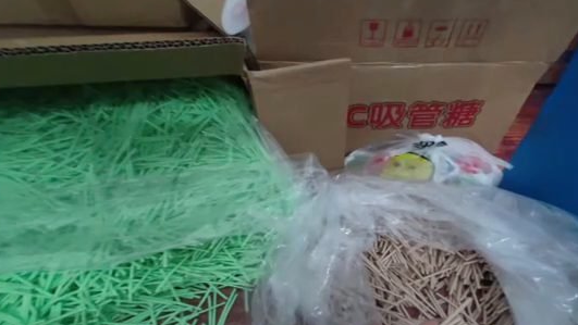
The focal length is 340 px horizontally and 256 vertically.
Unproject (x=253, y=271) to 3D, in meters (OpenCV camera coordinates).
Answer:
(-0.050, 0.202, 0.457)

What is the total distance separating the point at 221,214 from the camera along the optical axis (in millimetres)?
429

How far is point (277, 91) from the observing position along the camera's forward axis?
45.2 cm

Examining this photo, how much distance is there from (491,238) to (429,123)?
0.348 metres

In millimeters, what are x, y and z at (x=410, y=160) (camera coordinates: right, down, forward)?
(199, -3, 549)

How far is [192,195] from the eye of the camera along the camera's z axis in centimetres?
43.4

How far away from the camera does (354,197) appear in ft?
1.434

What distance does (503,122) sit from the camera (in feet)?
2.231

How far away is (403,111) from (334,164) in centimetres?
18.6

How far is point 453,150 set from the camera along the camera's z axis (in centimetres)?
57.3

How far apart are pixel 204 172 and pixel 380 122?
0.350 m

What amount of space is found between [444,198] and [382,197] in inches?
3.23

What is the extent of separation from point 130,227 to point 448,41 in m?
0.542

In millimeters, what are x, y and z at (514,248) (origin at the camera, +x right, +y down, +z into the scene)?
(271, 135, 364)

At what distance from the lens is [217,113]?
523 millimetres

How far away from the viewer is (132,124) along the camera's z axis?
50.5 centimetres

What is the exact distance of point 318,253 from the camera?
37.2 cm

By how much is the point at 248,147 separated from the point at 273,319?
0.299 metres
